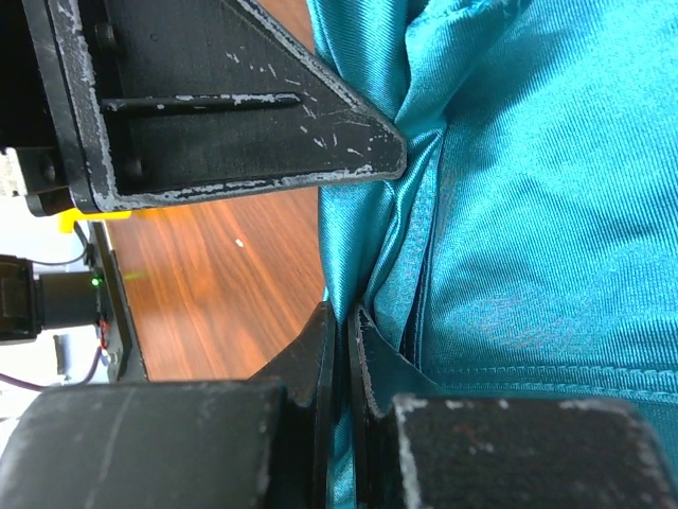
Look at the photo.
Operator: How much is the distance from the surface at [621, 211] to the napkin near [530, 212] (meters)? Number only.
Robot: 0.020
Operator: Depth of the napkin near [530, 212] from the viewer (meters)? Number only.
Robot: 0.104
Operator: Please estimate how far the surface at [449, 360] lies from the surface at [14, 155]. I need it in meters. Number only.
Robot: 0.115
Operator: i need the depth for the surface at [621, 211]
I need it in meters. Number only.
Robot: 0.089
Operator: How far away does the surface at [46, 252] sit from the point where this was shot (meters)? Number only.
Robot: 0.728
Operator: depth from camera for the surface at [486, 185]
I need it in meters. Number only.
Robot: 0.112
